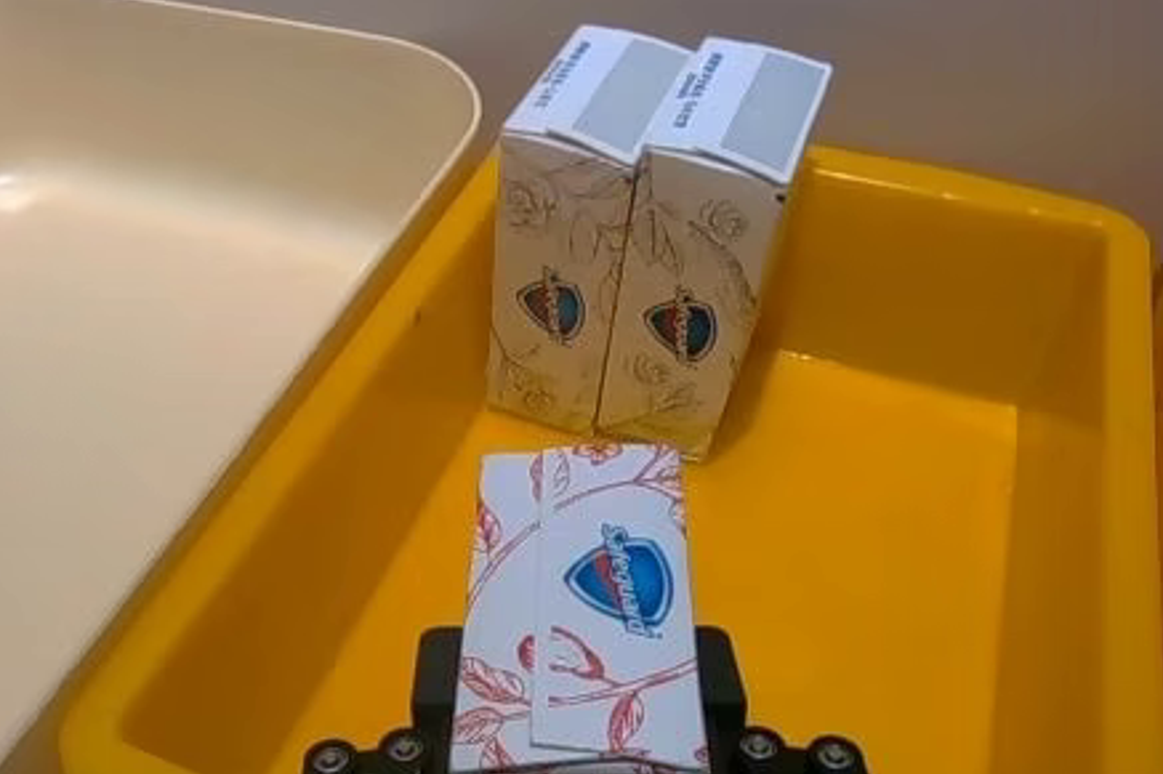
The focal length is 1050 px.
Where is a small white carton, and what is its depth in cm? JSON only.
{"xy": [578, 735], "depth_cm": 14.4}
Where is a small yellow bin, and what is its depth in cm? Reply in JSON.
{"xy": [922, 501], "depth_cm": 30.2}
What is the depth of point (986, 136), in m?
0.293
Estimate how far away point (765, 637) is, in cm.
27.4
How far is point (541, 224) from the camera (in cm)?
26.7
